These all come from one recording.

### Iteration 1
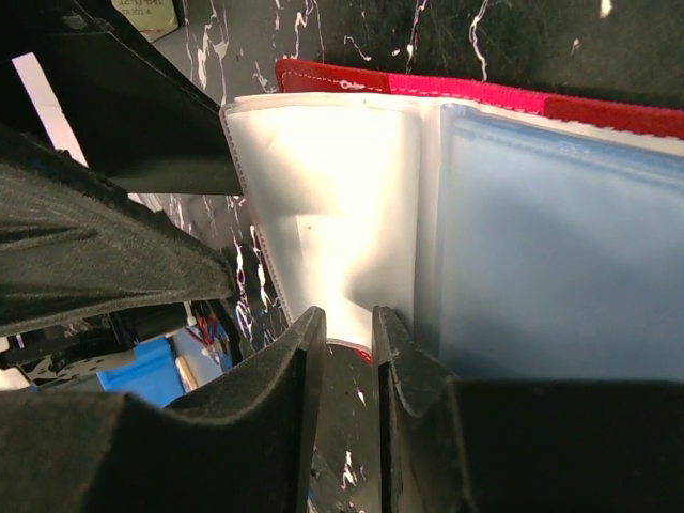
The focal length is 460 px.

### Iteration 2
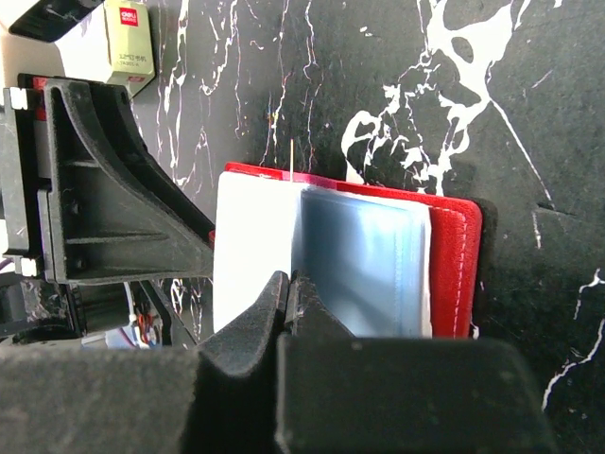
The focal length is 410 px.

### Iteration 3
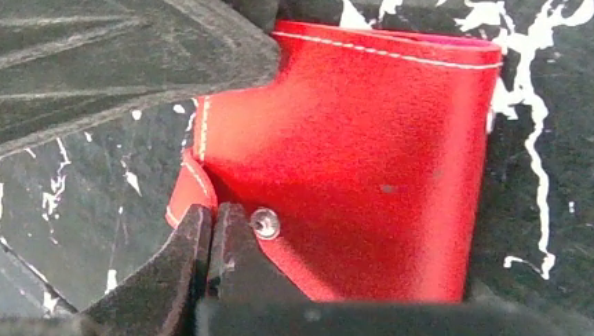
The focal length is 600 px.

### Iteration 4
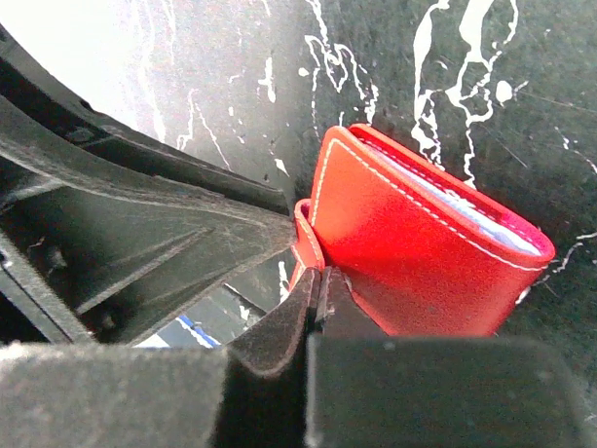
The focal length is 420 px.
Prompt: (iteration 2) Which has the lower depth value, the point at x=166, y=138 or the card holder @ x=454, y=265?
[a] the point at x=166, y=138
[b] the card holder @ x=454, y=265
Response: b

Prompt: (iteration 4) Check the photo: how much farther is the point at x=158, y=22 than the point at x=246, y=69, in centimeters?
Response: 3.1 cm

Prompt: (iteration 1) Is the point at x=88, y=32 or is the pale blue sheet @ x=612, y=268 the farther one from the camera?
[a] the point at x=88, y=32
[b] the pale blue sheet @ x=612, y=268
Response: a

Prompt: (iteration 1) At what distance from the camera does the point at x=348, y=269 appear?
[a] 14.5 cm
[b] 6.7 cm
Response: a

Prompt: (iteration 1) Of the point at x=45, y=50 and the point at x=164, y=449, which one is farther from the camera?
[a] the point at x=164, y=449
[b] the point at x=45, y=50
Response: b

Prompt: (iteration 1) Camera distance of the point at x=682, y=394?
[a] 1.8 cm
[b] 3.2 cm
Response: b

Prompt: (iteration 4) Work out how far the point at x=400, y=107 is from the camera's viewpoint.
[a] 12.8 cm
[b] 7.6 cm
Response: a

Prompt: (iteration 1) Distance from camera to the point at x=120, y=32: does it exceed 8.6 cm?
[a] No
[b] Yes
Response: b

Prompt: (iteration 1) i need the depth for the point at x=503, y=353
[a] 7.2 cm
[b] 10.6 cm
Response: b

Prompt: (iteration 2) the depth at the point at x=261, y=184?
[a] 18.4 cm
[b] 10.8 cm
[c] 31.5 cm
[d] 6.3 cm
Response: a

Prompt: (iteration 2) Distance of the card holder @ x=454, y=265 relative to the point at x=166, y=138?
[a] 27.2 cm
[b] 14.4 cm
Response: a

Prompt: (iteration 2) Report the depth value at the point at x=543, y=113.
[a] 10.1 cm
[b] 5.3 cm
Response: a

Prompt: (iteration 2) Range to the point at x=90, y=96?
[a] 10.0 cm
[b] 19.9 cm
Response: b

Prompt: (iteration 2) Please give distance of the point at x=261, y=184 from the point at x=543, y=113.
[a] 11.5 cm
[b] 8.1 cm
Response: a

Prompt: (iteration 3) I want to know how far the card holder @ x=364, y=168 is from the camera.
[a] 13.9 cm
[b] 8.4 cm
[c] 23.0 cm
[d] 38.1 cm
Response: a

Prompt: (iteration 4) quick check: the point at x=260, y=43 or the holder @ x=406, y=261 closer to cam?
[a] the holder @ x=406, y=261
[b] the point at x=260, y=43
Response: a

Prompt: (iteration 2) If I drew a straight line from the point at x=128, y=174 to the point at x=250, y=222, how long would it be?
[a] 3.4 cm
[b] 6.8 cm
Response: b

